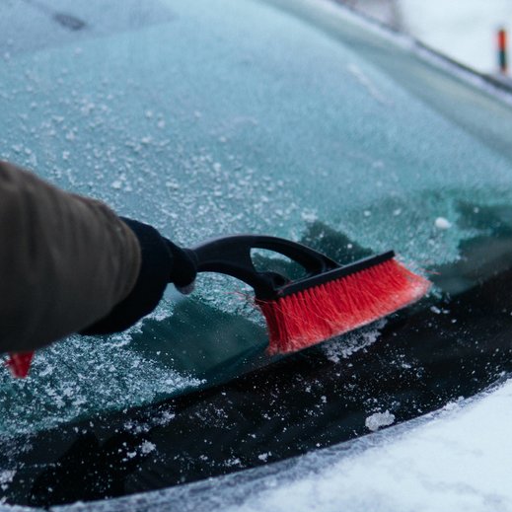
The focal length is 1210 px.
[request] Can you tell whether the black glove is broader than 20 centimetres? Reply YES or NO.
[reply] NO
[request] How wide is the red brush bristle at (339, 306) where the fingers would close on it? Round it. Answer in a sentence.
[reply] The red brush bristle at (339, 306) is approximately 6 centimetres in width.
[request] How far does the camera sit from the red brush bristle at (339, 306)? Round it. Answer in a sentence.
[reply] The estimated depth of the red brush bristle at (339, 306) from the camera is 147 centimetres.
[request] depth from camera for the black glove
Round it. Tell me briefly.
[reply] The black glove is at a depth of 113 centimetres.
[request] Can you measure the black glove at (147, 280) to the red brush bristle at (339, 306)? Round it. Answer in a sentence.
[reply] A string stretched from the black glove at (147, 280) to the red brush bristle at (339, 306) would measure 41 centimetres.
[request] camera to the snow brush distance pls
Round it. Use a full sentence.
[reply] The distance between the camera and the snow brush comes out to 144 centimetres.
